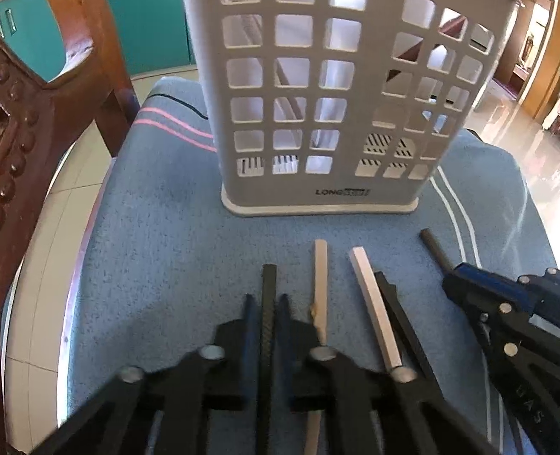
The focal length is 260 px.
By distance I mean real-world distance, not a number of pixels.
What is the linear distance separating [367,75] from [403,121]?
0.032m

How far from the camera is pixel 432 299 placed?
0.434 feet

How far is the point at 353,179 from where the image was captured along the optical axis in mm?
141

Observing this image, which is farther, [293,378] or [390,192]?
[390,192]

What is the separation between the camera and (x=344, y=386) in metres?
0.063

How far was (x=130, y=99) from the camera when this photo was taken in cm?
17.4

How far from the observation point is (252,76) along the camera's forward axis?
88 mm

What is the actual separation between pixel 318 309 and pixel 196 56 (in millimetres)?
128

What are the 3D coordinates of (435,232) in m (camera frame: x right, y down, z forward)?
(0.107, 0.002, 0.158)

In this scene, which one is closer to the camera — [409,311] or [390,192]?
[409,311]

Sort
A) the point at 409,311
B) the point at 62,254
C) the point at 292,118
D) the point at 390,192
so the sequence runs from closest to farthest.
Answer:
the point at 292,118 < the point at 409,311 < the point at 390,192 < the point at 62,254

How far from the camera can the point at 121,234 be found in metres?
0.118

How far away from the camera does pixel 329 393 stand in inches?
2.53

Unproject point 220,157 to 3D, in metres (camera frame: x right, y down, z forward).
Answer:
(-0.030, -0.035, 0.126)

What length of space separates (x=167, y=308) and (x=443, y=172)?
0.225m

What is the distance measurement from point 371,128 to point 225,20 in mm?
78

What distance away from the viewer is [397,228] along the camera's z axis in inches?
6.25
